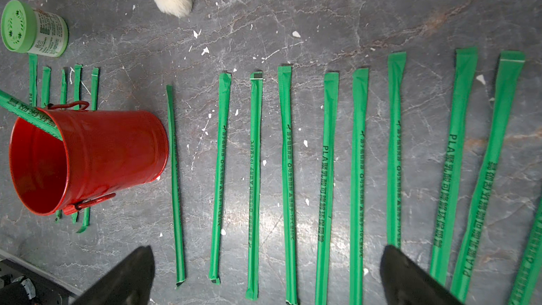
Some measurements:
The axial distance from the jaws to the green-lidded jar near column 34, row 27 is 0.285 metres.
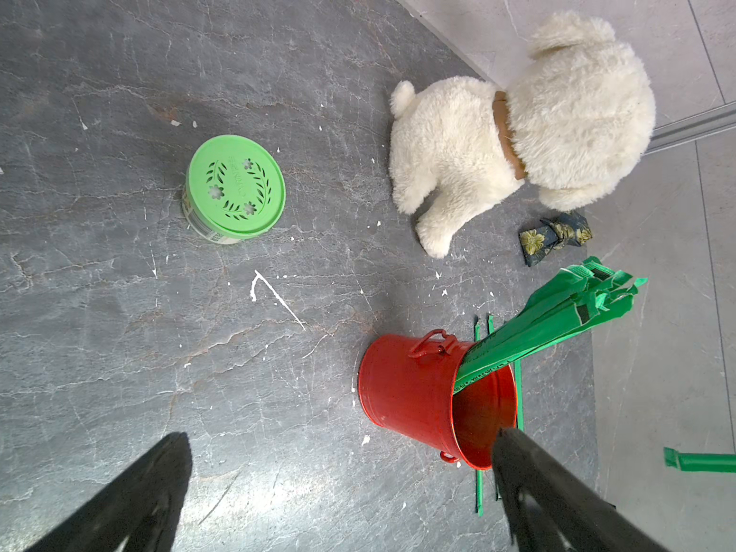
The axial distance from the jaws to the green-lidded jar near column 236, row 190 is 0.159 metres.
